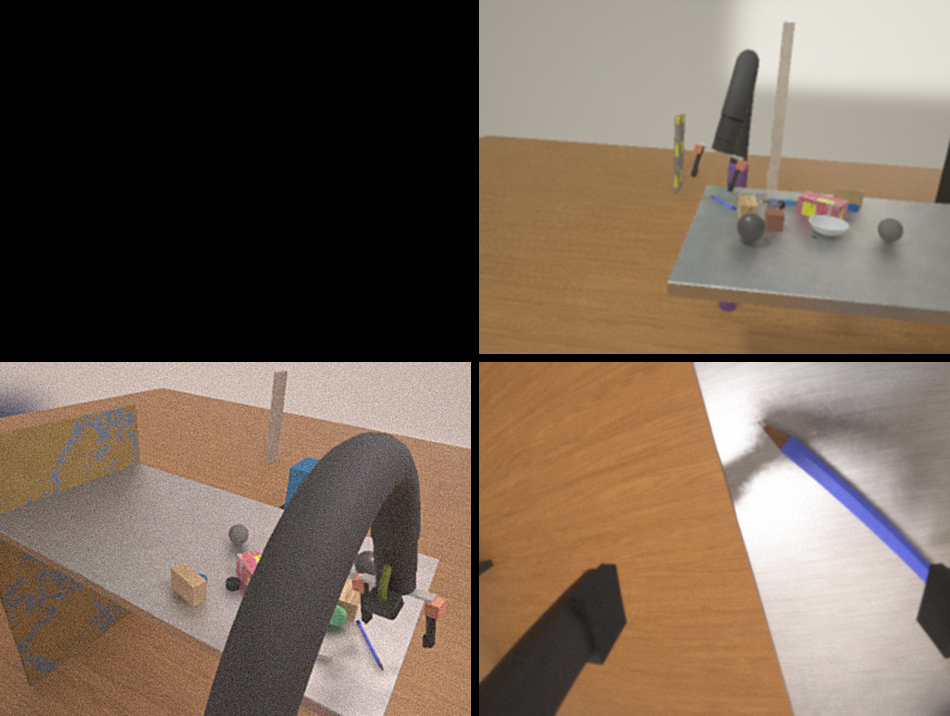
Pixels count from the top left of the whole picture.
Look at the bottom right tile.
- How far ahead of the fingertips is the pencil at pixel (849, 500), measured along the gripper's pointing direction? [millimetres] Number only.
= 42
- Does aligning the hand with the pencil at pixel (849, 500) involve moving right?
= Yes
